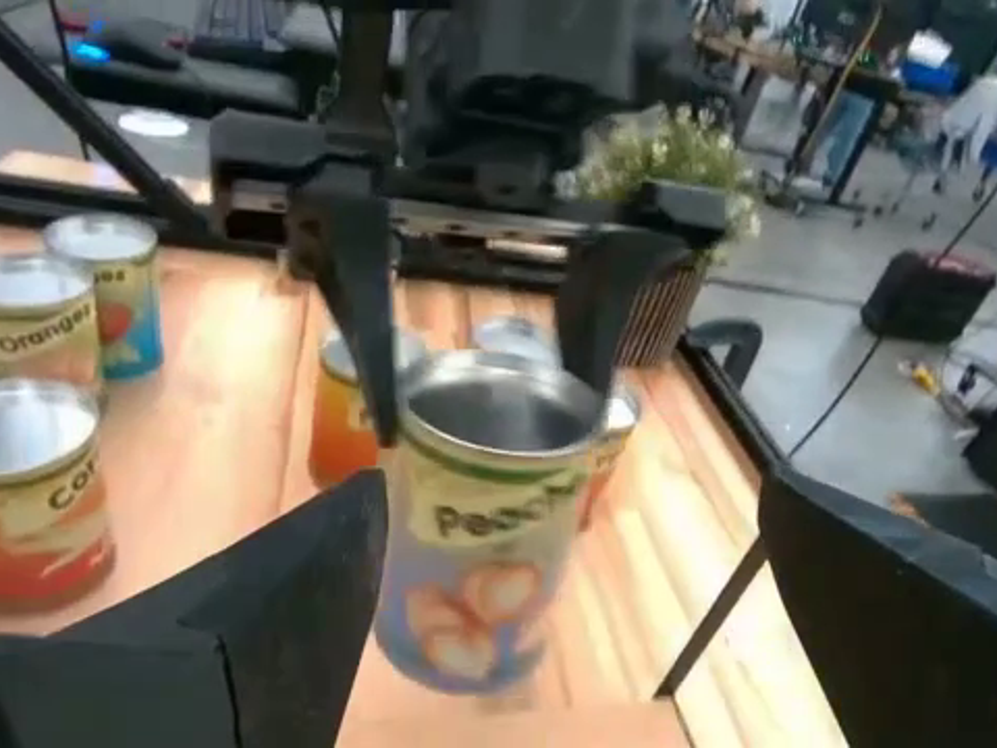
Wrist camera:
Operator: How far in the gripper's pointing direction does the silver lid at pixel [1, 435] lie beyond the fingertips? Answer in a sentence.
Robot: The forward distance from the fingertips along the gripper's pointing direction to the silver lid at pixel [1, 435] is 17.2 cm.
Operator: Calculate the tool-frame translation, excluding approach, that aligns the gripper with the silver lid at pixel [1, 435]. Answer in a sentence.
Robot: The sideways and vertical offset from the gripper's axis to the silver lid at pixel [1, 435] is 24.3 cm left and 7.2 cm down.
